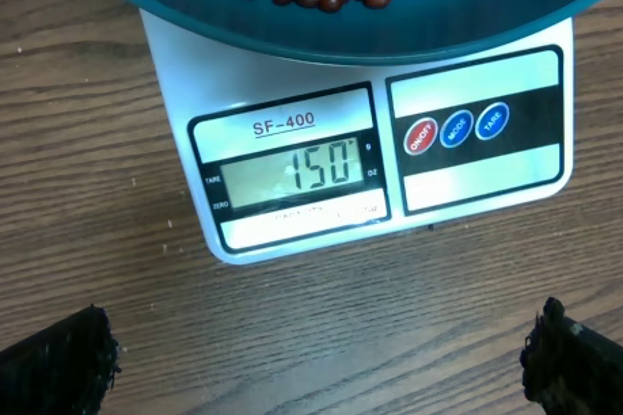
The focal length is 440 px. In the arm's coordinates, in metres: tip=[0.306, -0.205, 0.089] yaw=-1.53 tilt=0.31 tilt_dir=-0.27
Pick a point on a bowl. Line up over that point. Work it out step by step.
Bowl: pixel (437, 31)
Where the gripper would land: (309, 228)
Offset right in the image ≈ 0.026 m
Offset up in the image ≈ 0.065 m
Image right, in the arm's axes = (cos(yaw), sin(yaw)) = (cos(-1.53), sin(-1.53)) = (0.041, -0.999)
Image up, in the arm's axes = (-sin(yaw), cos(yaw)) = (0.999, 0.041)
Move = offset right × image right + offset up × image up = 0.026 × (0.041, -0.999) + 0.065 × (0.999, 0.041) = (0.066, -0.023) m
Goal = tip + move = (0.306, -0.205) + (0.066, -0.023) = (0.372, -0.228) m
Length of the move = √(0.066² + (-0.023)²) = 0.070 m
Lined up to begin with (within 0.02 m)? 0.070 ≥ 0.02, so no
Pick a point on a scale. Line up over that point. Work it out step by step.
Scale: pixel (179, 69)
Where the gripper would land: (309, 228)
Offset right in the image ≈ -0.047 m
Offset up in the image ≈ 0.061 m
Image right, in the arm's axes = (cos(yaw), sin(yaw)) = (cos(-1.53), sin(-1.53)) = (0.041, -0.999)
Image up, in the arm's axes = (-sin(yaw), cos(yaw)) = (0.999, 0.041)
Move = offset right × image right + offset up × image up = -0.047 × (0.041, -0.999) + 0.061 × (0.999, 0.041) = (0.059, 0.049) m
Goal = tip + move = (0.306, -0.205) + (0.059, 0.049) = (0.365, -0.156) m
Length of the move = √(0.059² + 0.049²) = 0.077 m
Lined up to begin with (within 0.02 m)? 0.077 ≥ 0.02, so no
